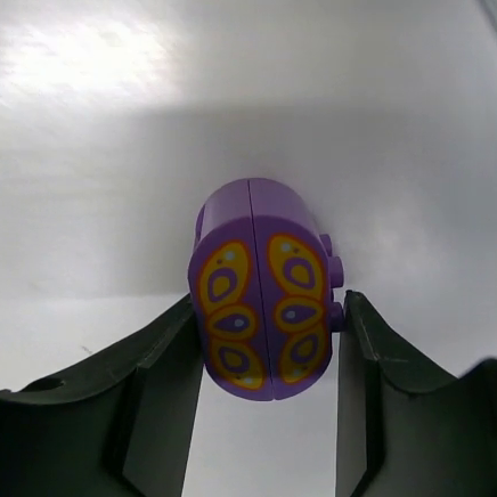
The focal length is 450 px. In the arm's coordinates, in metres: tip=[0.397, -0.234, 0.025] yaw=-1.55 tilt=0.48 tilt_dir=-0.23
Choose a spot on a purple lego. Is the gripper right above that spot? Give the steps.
Purple lego: at (265, 276)
Going straight down, the gripper lands at: (257, 305)
Error right in the picture ≈ 0.000 m
Error up in the picture ≈ 0.024 m
Picture right, in the arm's axes = (cos(yaw), sin(yaw)) = (cos(-1.55), sin(-1.55)) = (0.021, -1.000)
Picture up, in the arm's axes = (-sin(yaw), cos(yaw)) = (1.000, 0.021)
Move = error right × picture right + error up × picture up = 0.000 × (0.021, -1.000) + 0.024 × (1.000, 0.021) = (0.024, 0.001) m
New position = tip + move = (0.397, -0.234) + (0.024, 0.001) = (0.421, -0.233) m
Length of the move = √(0.024² + 0.001²) = 0.024 m
Lined up (within 0.02 m)? 0.024 ≥ 0.02, so no
